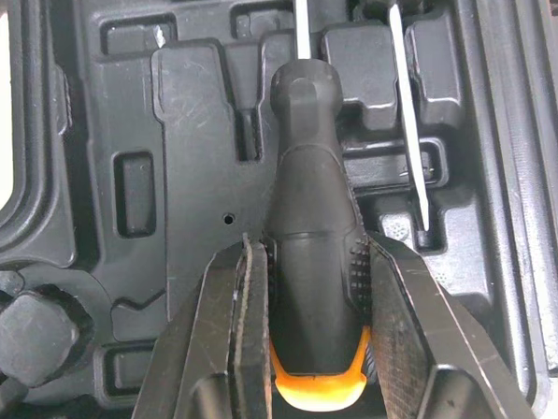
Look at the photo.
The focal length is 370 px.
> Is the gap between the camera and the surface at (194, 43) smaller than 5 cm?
no
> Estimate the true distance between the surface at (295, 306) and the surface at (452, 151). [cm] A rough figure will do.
approx. 8 cm
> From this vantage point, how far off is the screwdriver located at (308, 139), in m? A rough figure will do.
approx. 0.09 m
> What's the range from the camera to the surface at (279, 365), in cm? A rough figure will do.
approx. 8 cm
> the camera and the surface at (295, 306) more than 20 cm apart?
no
